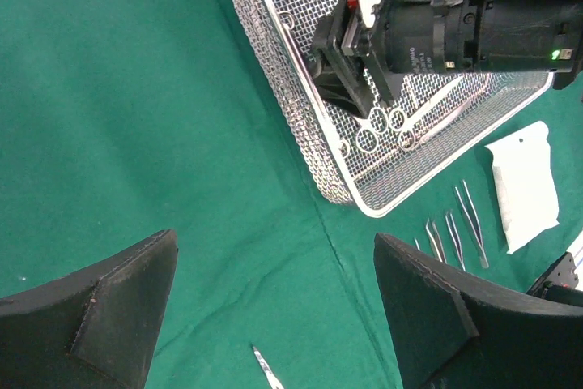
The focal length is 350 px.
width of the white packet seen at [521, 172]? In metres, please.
I'd put it at 0.076 m.
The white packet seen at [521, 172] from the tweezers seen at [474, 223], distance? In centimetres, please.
Around 9.5 cm.
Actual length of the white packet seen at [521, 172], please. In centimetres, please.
Probably 15.2 cm.
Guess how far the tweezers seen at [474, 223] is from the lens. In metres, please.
0.479 m, roughly.
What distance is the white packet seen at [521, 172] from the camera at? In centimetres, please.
The camera is 47.6 cm from the white packet seen at [521, 172].
